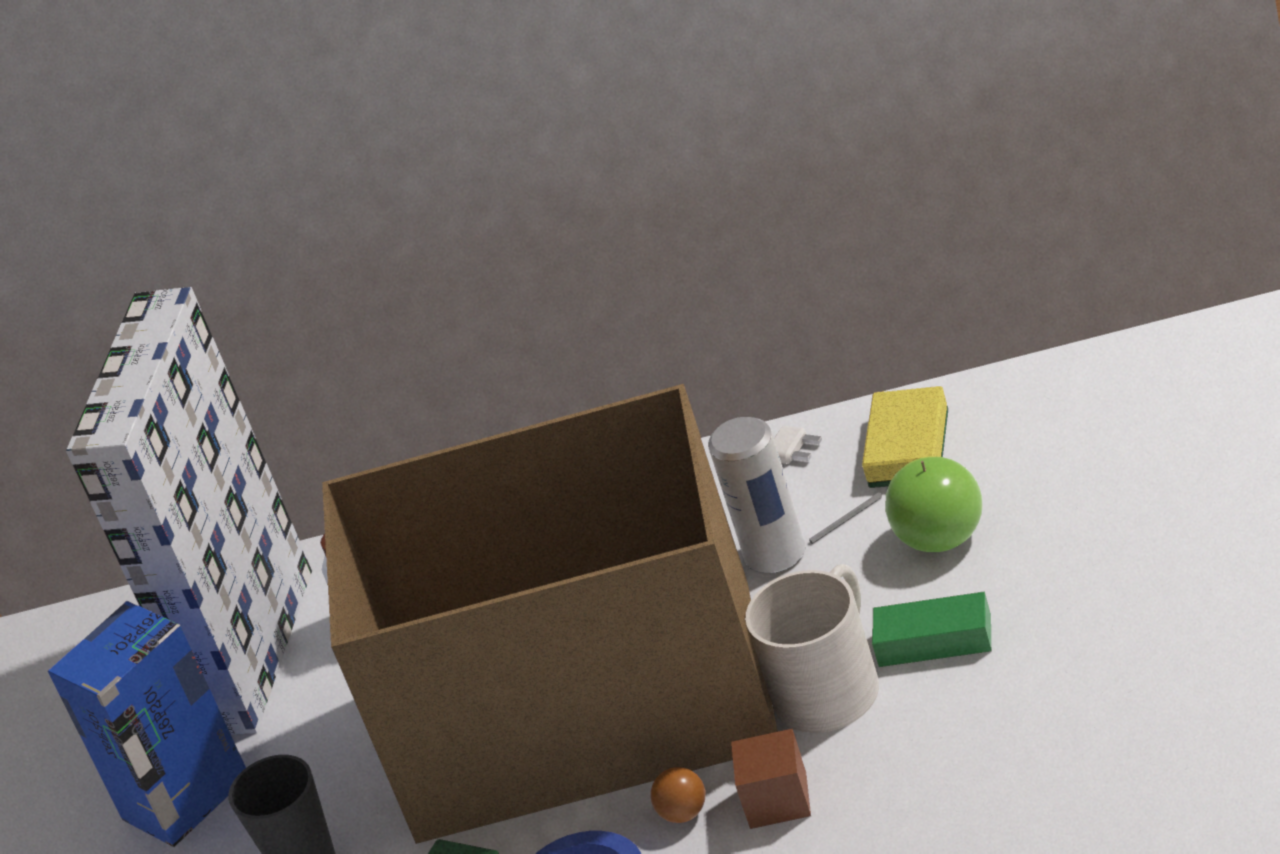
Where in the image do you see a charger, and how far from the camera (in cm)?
[793, 443], 299.6 cm

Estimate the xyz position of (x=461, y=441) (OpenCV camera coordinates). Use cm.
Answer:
(-17.6, 1.4, 342.6)

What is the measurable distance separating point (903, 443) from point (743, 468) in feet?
0.602

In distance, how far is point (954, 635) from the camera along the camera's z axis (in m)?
2.746

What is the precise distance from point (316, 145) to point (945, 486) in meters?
0.733

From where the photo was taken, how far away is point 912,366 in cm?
341.5

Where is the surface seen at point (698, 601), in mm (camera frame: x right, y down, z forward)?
(44, 132, 2632)

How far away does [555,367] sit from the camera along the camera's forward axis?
11.086 ft

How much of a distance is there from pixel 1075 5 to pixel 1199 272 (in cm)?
34.0

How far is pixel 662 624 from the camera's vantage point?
2.643 m

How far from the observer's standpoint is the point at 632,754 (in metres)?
2.722

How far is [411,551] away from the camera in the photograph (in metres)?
2.826

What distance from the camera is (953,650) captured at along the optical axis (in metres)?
2.757

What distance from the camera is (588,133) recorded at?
10.550 feet

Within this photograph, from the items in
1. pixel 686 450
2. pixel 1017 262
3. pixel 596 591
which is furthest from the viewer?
pixel 1017 262

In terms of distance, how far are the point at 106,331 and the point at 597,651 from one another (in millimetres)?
851

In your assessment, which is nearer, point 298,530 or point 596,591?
point 596,591

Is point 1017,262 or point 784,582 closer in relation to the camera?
point 784,582
